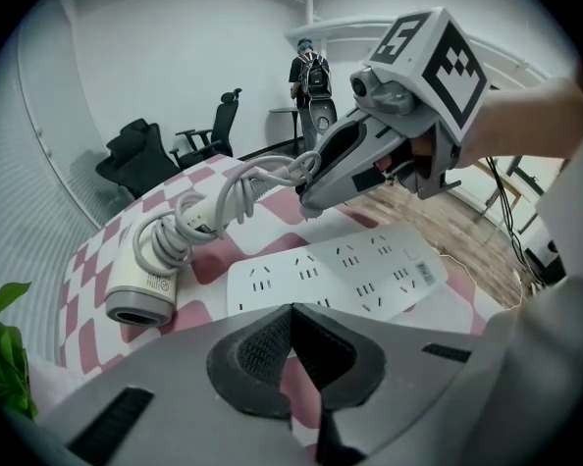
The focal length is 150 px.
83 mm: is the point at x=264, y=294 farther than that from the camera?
yes
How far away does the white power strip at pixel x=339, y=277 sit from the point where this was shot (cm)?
12.5 cm
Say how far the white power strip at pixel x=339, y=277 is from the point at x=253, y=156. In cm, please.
265.2 cm
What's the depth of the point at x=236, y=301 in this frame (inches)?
4.5 in
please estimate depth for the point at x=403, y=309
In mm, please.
101 mm
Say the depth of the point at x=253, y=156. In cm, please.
230.2 cm
